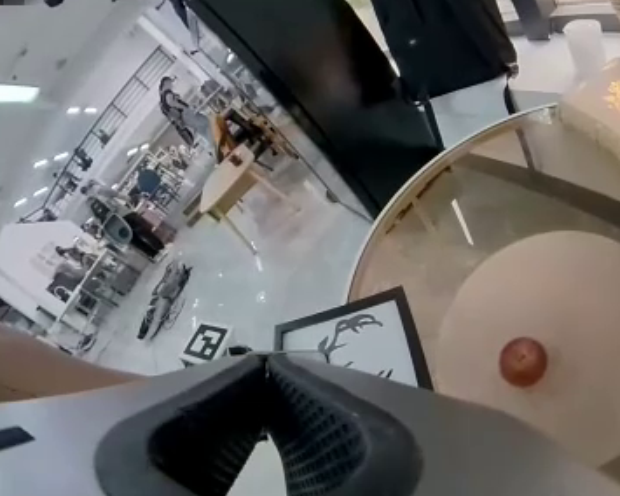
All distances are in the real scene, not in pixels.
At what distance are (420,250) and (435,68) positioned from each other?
1.754 feet

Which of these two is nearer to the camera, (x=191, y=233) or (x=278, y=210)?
(x=278, y=210)

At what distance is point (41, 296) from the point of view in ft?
11.660

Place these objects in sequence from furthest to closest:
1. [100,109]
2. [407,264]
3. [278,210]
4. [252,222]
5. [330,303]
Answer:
[100,109]
[252,222]
[278,210]
[330,303]
[407,264]

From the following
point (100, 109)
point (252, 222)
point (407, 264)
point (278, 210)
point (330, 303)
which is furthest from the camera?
point (100, 109)

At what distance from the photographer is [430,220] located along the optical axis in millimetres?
508

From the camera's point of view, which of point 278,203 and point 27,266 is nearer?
point 278,203

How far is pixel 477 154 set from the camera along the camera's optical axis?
45.2 cm

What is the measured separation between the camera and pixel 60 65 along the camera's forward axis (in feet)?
6.865

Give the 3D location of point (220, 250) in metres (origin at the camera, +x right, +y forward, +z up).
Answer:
(-0.799, 2.299, -0.031)

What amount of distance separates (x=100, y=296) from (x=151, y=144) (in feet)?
9.713

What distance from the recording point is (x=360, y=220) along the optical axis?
1.284 m

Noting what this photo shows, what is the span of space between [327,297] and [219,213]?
2.925 ft

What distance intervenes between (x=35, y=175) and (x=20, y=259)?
1694 millimetres

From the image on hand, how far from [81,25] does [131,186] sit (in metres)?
2.585

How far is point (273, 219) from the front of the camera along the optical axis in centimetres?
195.6

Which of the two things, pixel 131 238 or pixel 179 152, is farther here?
pixel 179 152

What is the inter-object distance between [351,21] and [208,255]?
7.296 ft

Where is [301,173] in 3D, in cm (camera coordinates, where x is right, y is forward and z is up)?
(-6.3, 212.4, 60.8)

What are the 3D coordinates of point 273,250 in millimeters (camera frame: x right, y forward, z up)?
(-231, 1675, -19)

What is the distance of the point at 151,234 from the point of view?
3687 mm

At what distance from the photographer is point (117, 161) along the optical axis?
11.685 feet

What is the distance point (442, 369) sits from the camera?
0.502m
